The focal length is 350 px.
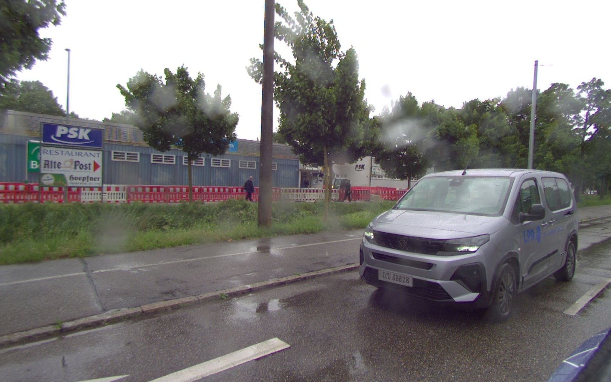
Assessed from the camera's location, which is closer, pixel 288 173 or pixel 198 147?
pixel 198 147

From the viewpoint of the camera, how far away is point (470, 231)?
3.93 meters

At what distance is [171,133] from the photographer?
50.5ft

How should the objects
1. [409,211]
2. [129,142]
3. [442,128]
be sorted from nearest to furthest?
1. [409,211]
2. [442,128]
3. [129,142]

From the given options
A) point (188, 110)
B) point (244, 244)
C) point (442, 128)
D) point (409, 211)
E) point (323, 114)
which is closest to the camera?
point (409, 211)

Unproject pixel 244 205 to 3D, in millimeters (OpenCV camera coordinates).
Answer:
(-3008, 667, 17090)

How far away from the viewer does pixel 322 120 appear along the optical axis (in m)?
10.9

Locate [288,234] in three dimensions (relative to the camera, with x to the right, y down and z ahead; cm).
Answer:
(-49, 118, 998)

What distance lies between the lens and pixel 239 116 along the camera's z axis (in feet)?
58.0

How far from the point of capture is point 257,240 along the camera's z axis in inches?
349

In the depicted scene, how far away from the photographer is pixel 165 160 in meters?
30.9

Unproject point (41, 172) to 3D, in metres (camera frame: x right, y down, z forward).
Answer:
(-9.91, -0.68, 12.82)

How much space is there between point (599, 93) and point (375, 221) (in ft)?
140

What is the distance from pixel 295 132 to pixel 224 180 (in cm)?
2463

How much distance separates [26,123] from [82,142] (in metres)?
17.5

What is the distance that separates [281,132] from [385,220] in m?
19.1

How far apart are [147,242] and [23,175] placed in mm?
23299

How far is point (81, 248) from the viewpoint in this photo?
6736mm

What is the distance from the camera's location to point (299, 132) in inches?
461

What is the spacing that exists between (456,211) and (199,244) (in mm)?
5726

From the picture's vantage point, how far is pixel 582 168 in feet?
117

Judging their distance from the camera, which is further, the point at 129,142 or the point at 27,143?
the point at 129,142

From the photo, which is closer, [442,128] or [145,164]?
[442,128]
